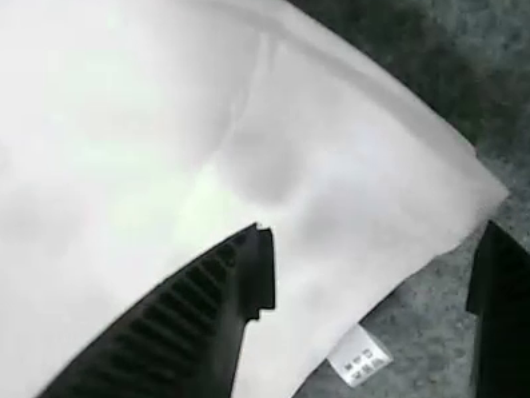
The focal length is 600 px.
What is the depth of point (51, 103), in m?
0.148
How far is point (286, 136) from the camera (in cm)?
13.5
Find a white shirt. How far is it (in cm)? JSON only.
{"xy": [138, 120], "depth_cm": 14.4}
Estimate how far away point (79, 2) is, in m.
0.136
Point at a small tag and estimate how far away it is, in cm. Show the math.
Location: (359, 359)
Edge pixels: (341, 341), (373, 373)
Apparent size = √((373 − 341)² + (373 − 341)²) = 45 px
True size ≈ 1.3 cm
Distance from the camera = focal length × true size / apparent size = 600 × 1.3 / 45 = 17.3 cm
